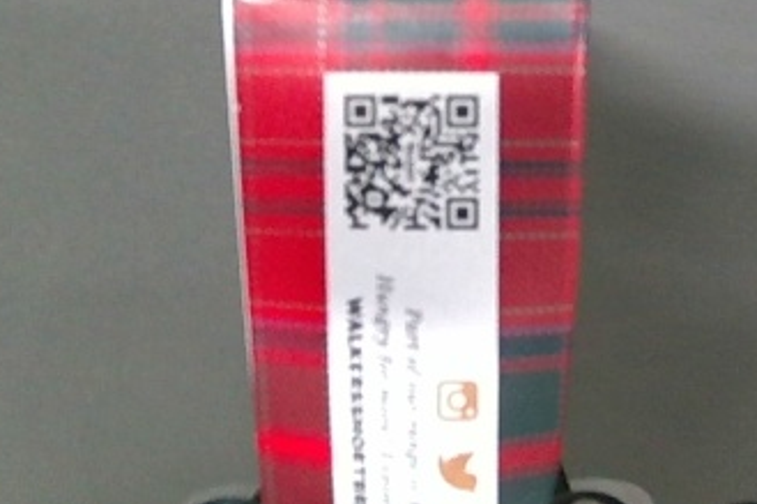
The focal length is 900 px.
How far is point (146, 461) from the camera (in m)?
0.262
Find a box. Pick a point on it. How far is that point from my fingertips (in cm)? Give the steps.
Where the fingertips would meet: pixel (421, 431), depth ≈ 16.3 cm
Box: pixel (406, 86), depth ≈ 9.9 cm
Ahead = object depth - fingertip depth = 9.9 - 16.3 = -6.4 cm
Right of the fingertips ≈ 0.3 cm
Down from the fingertips ≈ -5.9 cm
Total distance = √(ahead² + right² + down²) = √((-6.4)² + 0.3² + (-5.9)²) = 8.7 cm
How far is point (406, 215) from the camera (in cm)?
10.2
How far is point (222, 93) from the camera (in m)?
0.239
